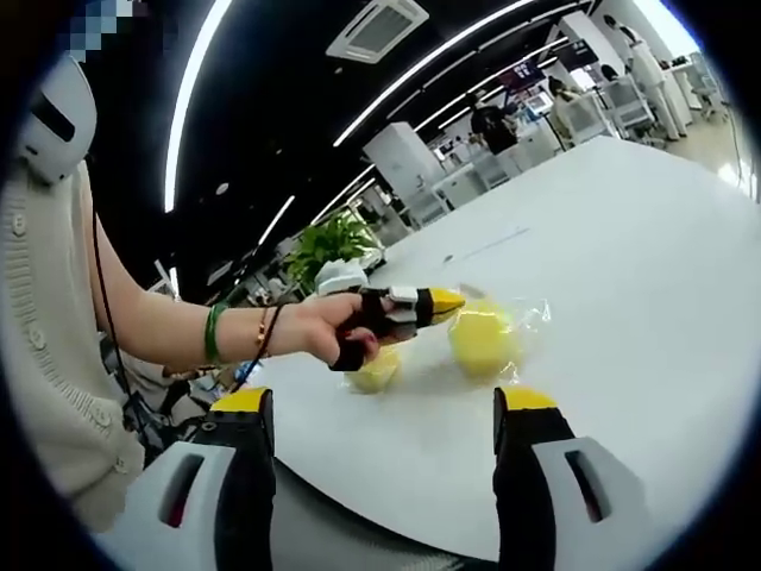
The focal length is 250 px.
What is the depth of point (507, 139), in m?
2.255
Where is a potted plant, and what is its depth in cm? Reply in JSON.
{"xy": [341, 238], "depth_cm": 94.2}
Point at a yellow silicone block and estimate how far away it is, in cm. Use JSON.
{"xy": [482, 333], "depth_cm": 26.9}
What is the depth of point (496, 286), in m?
0.402
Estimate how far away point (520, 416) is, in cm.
7.4
